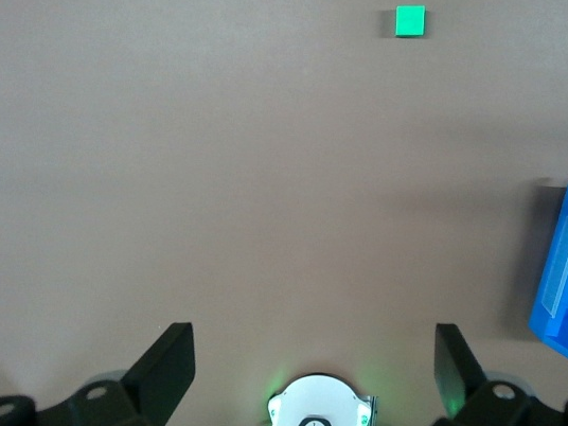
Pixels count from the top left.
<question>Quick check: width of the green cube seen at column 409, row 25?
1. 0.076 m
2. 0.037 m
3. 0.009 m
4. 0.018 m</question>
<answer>2</answer>
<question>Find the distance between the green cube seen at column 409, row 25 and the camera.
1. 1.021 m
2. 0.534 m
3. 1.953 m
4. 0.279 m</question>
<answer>2</answer>
